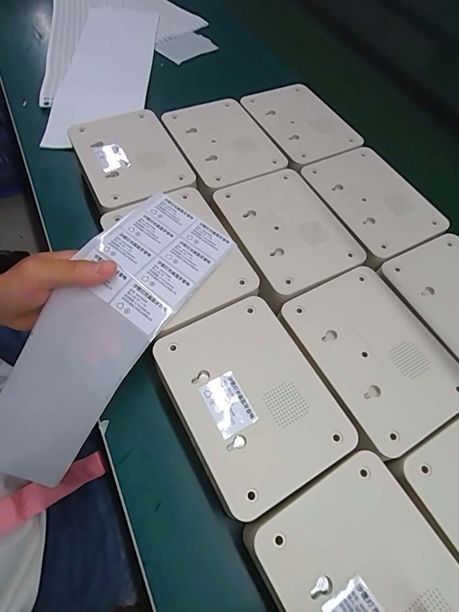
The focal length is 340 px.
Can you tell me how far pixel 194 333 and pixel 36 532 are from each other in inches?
11.35

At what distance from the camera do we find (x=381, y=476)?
0.748 ft

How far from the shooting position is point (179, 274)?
0.943 ft

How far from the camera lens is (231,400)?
0.808 ft

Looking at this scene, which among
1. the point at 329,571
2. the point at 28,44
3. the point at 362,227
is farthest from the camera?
the point at 28,44

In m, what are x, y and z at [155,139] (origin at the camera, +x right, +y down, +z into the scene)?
(-0.083, -0.187, 0.377)

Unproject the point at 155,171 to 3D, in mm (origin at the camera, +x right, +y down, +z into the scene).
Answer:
(-77, -140, 351)

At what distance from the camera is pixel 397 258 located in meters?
0.32

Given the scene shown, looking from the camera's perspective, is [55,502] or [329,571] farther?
[55,502]

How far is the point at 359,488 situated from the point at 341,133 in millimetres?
380

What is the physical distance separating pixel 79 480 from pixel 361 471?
0.35 metres

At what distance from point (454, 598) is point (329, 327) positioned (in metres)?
0.18

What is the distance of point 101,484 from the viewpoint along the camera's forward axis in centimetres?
45.6

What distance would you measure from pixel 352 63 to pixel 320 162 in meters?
0.45

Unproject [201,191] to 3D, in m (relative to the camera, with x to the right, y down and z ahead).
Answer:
(-0.029, -0.117, 0.343)

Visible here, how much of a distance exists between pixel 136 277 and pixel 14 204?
1.23m

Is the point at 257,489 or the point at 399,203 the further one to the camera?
the point at 399,203

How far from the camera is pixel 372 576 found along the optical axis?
0.20 meters

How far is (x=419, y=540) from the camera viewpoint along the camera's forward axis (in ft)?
0.69

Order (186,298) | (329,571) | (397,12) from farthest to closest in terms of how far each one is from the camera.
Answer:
(397,12)
(186,298)
(329,571)

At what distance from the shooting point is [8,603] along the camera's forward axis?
31.1cm

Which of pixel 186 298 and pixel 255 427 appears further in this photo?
pixel 186 298

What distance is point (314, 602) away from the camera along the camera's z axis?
19.3 cm
